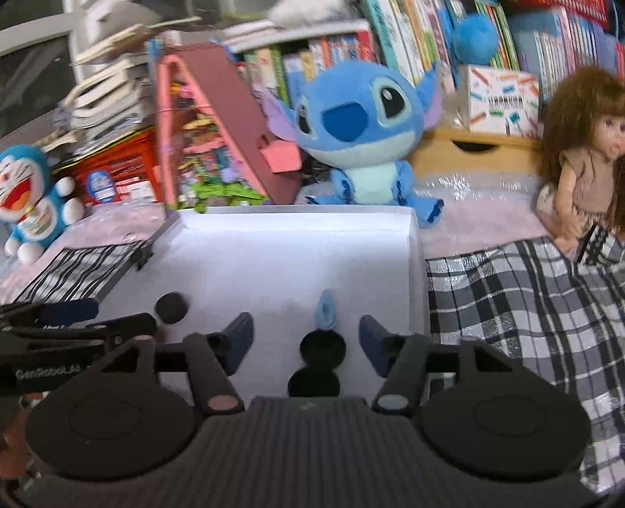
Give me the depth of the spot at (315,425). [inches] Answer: 1.9 inches.
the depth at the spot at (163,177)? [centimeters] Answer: 34.7 centimeters.
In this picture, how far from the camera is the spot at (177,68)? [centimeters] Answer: 25.7 centimeters.
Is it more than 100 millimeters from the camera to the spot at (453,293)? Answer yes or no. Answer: Yes.
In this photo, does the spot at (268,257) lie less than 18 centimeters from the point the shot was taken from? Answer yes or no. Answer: No.
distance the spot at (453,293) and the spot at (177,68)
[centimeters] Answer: 36.4 centimeters.
